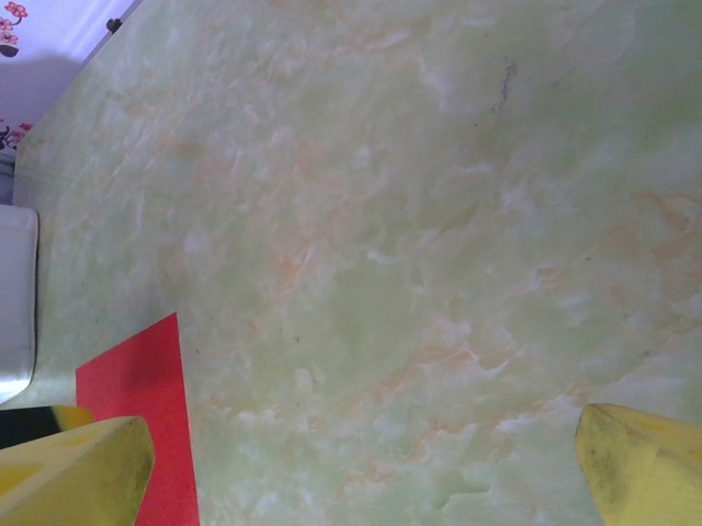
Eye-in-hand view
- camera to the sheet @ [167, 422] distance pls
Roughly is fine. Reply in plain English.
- The image puts the sheet @ [167, 422] at a depth of 339mm.
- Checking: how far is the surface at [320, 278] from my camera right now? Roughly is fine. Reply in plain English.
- The depth of the surface at [320, 278] is 262mm.
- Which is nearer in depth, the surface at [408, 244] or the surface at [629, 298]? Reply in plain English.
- Comparing how far the surface at [408, 244] and the surface at [629, 298] are from the camera, the nearer is the surface at [629, 298].
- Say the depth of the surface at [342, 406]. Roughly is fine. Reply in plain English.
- The camera sees the surface at [342, 406] at a depth of 241mm.
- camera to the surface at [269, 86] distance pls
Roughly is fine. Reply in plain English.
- The estimated depth of the surface at [269, 86] from the camera is 316mm.
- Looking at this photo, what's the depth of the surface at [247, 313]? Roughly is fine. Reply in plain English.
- From the viewpoint of this photo, the surface at [247, 313] is 299mm away.
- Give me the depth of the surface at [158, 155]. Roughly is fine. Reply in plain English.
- The image puts the surface at [158, 155] at a depth of 403mm.
